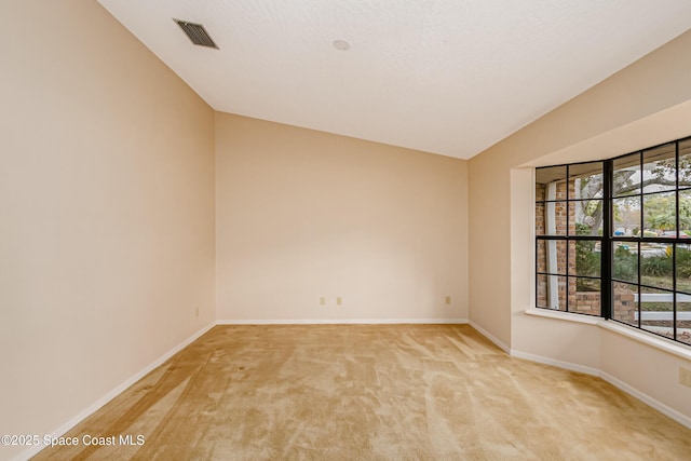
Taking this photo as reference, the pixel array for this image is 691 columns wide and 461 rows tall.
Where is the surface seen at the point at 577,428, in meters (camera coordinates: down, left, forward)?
(1.37, -1.61, 2.12)

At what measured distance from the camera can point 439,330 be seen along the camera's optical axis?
423cm

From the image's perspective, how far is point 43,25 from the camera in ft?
6.35

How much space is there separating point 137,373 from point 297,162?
3161mm

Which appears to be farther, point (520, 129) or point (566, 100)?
point (520, 129)

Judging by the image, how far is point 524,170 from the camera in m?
3.38

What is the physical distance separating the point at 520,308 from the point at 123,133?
168 inches

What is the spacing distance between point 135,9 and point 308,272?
339cm

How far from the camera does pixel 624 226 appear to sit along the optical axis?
2818 millimetres

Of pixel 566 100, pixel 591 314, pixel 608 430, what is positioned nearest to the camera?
pixel 608 430

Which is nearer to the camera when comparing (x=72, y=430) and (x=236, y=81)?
(x=72, y=430)

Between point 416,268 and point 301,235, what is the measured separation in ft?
5.90

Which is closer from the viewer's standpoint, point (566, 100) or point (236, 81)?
point (566, 100)

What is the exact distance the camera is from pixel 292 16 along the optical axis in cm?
206

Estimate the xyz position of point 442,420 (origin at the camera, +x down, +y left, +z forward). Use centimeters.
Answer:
(138, -70, 221)

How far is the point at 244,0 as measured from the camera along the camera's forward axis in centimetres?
200

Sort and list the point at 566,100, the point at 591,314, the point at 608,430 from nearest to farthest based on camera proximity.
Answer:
the point at 608,430, the point at 566,100, the point at 591,314

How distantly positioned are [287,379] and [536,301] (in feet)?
9.12

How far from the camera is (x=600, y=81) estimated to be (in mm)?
2271

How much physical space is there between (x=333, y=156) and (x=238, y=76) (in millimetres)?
1765

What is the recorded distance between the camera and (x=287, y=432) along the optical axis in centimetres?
208

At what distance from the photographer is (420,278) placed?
15.2 ft

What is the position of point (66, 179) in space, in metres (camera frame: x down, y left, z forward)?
(-0.35, 1.93, 2.11)
